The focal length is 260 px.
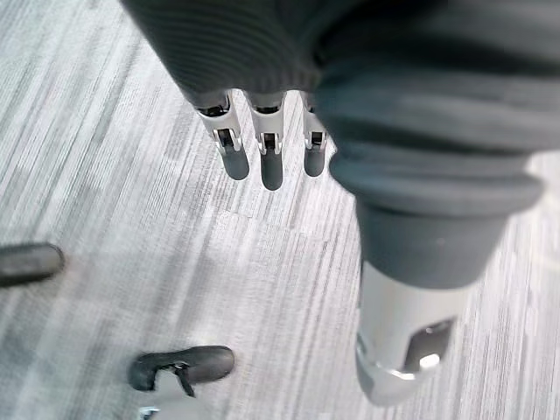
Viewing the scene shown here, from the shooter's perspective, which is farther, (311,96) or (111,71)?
(111,71)

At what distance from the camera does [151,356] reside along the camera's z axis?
47.4cm

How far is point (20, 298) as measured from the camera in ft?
1.41

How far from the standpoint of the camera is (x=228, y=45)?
6.0 centimetres

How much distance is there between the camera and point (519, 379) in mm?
1021

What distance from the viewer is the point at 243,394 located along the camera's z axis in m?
0.53

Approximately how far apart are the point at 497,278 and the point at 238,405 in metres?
1.00

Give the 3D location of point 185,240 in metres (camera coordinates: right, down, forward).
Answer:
(-0.202, 0.046, 0.521)

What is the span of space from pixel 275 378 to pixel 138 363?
0.27 m

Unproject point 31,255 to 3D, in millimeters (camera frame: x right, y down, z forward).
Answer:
(-427, 64, 433)

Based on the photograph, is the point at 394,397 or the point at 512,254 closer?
the point at 394,397

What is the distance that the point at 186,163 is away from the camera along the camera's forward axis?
535 millimetres

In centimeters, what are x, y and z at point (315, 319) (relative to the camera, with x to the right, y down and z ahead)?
(6.5, 23.7, 60.3)

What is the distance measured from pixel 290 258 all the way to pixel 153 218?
294 millimetres

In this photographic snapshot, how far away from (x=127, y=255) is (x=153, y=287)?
0.08m

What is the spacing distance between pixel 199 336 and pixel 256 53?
54.9 centimetres

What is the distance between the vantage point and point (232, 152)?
150 mm

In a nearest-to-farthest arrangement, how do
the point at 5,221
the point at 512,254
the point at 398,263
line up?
1. the point at 398,263
2. the point at 5,221
3. the point at 512,254

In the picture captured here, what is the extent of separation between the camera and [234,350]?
1.739 feet

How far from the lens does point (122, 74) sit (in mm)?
516

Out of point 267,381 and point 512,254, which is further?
point 512,254

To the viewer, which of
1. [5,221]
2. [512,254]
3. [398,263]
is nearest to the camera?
[398,263]

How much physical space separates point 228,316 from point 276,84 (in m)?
0.53
